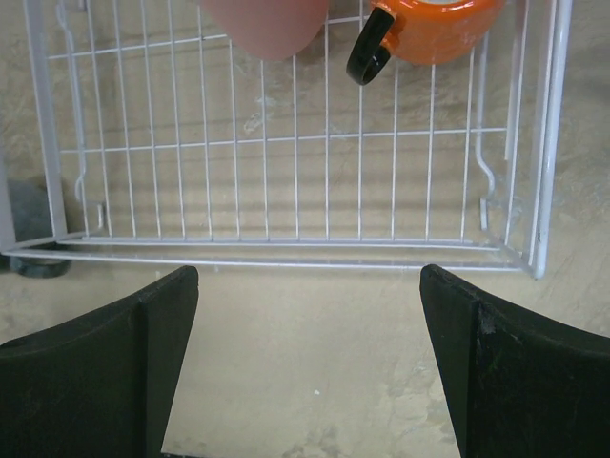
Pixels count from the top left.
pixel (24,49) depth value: 39.5 cm
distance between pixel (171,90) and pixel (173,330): 31.0 cm
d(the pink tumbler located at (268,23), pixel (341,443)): 39.2 cm
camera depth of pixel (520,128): 30.3 cm
